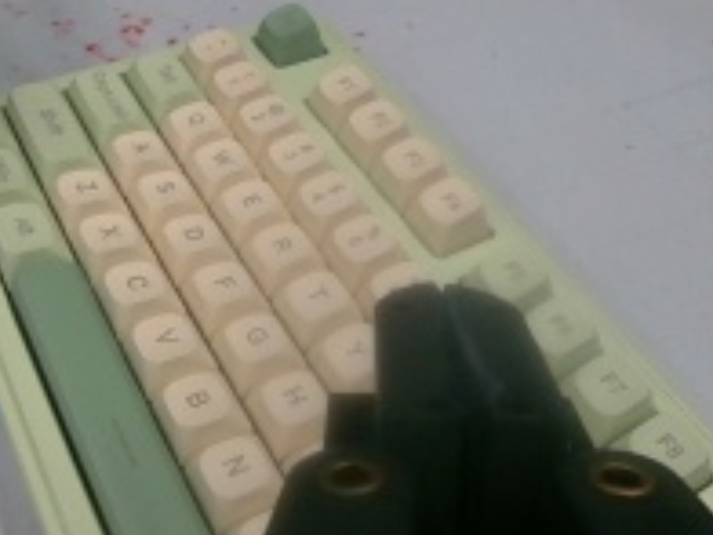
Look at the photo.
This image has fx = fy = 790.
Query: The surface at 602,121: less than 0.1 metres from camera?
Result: no
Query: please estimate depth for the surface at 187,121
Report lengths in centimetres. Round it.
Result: 24 centimetres
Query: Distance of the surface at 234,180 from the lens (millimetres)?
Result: 225 millimetres
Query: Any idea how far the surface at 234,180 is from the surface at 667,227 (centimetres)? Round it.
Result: 15 centimetres
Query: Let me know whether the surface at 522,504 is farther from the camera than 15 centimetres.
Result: no
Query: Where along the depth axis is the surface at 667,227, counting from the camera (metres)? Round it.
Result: 0.28 metres
